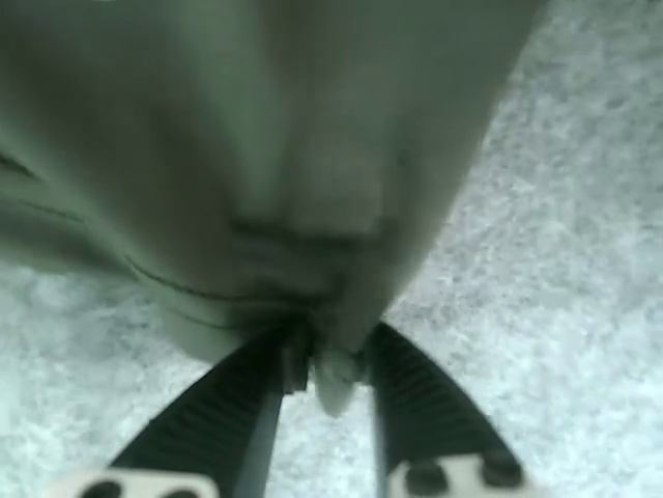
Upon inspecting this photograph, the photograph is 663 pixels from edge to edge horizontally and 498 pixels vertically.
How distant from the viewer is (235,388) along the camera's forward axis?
0.10 m

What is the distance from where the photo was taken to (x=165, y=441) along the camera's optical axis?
3.42 inches

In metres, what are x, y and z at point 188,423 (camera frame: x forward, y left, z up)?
(0.092, 0.026, -0.034)

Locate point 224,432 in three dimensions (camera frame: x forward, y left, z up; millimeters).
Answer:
(90, 19, -35)

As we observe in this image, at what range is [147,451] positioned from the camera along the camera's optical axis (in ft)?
0.28

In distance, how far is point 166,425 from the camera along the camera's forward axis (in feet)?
0.30

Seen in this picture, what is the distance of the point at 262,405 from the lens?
3.89 inches

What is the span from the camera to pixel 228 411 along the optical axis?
9.6 centimetres

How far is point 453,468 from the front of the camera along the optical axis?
0.254 ft

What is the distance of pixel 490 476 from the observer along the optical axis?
7.6 cm

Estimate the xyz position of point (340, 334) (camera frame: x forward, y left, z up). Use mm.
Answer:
(128, -5, -24)

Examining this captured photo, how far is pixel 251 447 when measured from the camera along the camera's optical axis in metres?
0.09
